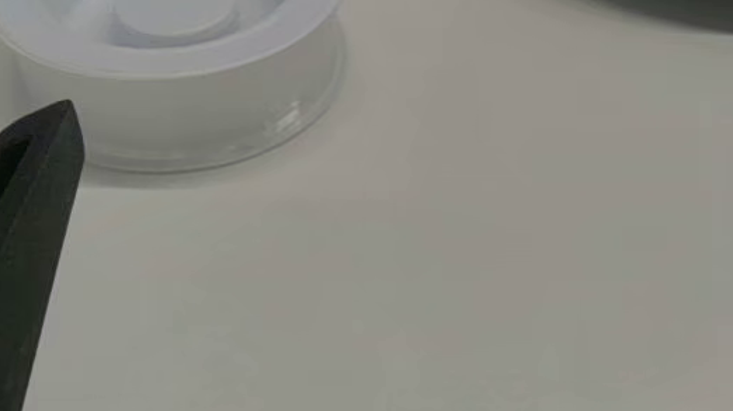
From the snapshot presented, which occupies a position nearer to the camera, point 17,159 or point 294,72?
point 17,159

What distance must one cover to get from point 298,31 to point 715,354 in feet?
0.44

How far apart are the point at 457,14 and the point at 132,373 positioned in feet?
0.55

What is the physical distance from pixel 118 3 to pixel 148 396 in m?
0.13

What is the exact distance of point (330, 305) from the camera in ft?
0.72

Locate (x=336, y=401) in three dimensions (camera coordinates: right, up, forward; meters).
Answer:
(-0.007, -0.043, 0.202)

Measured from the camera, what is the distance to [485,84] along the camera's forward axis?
279 millimetres

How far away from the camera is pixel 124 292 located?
8.73 inches

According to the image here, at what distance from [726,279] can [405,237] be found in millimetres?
81

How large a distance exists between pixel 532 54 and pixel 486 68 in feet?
0.06

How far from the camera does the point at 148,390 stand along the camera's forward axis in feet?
0.67

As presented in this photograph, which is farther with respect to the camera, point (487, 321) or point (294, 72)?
point (294, 72)

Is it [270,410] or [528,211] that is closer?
[270,410]

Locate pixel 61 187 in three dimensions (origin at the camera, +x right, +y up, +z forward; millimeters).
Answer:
(-39, 2, 114)

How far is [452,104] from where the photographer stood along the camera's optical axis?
0.894 feet

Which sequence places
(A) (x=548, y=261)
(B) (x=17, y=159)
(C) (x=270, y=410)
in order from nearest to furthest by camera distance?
(B) (x=17, y=159), (C) (x=270, y=410), (A) (x=548, y=261)

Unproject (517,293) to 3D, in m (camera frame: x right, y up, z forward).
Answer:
(0.037, -0.022, 0.224)

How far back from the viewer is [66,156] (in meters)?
0.12

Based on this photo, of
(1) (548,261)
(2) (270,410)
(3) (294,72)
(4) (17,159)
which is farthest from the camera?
(3) (294,72)

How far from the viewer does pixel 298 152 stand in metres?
0.26

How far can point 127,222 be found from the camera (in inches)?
9.34

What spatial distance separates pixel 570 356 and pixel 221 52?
11.8cm

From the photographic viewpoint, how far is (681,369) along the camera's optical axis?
0.21 meters
